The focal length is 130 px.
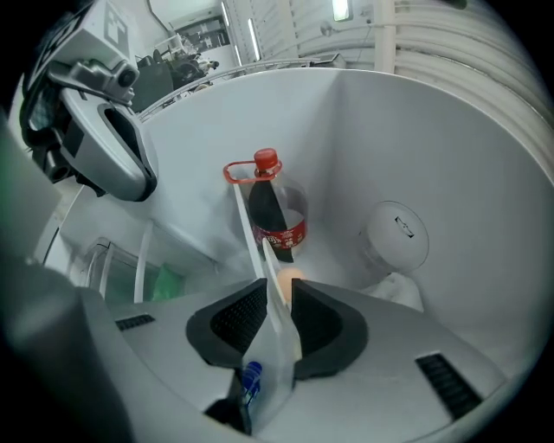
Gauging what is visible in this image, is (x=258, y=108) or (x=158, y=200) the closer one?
(x=258, y=108)

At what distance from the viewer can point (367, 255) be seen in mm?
247

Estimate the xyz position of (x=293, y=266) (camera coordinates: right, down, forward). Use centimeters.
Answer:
(4.4, 14.0, 37.0)

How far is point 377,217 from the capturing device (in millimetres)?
197

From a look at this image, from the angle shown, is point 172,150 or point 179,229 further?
point 179,229

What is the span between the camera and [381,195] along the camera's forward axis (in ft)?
0.587

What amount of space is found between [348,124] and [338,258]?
0.335 metres

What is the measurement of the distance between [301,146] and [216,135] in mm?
150

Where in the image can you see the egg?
(287,279)

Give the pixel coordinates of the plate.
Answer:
(275, 298)

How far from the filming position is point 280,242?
0.774 feet

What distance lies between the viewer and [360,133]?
166 millimetres

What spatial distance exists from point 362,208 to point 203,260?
0.463 m

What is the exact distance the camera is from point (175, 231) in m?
0.258

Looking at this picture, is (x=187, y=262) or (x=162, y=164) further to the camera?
(x=187, y=262)

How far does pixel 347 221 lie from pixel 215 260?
16.73 inches

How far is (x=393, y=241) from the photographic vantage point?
0.172 metres

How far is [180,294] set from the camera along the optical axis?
345 millimetres

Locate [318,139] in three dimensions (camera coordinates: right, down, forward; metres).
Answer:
(0.079, -0.154, 0.226)
